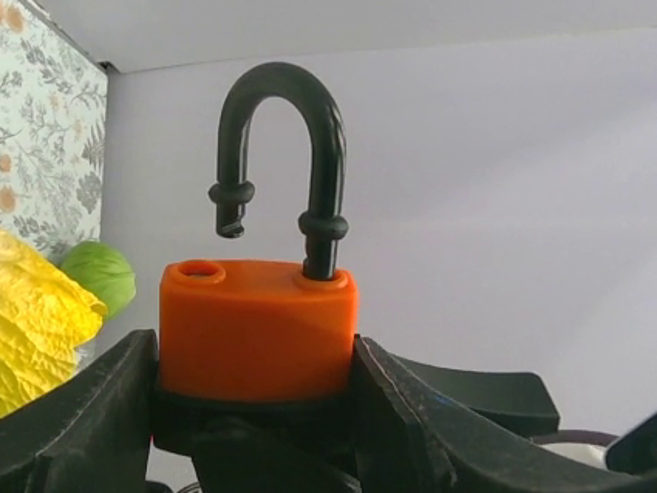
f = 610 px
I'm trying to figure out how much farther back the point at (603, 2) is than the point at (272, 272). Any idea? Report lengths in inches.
24.5 inches
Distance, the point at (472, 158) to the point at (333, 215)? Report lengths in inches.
28.4 inches
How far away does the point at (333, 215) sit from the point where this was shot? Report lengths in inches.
4.8 inches
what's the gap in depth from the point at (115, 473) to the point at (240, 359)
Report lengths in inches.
0.8 inches
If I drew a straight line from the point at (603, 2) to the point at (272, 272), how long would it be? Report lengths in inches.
30.0 inches
